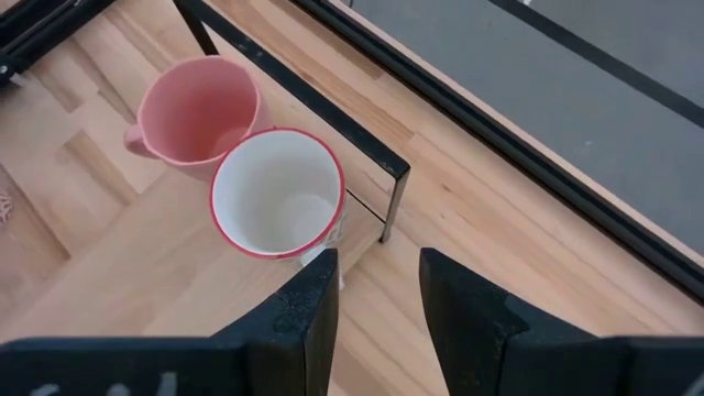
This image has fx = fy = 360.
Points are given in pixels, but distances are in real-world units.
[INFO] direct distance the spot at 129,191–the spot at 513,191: 42.0 cm
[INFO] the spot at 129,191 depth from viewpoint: 39.9 cm
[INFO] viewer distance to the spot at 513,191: 36.7 cm
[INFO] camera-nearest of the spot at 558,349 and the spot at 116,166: The spot at 558,349
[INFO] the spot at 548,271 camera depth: 34.1 cm
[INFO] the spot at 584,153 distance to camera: 126.6 cm
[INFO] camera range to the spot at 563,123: 130.8 cm
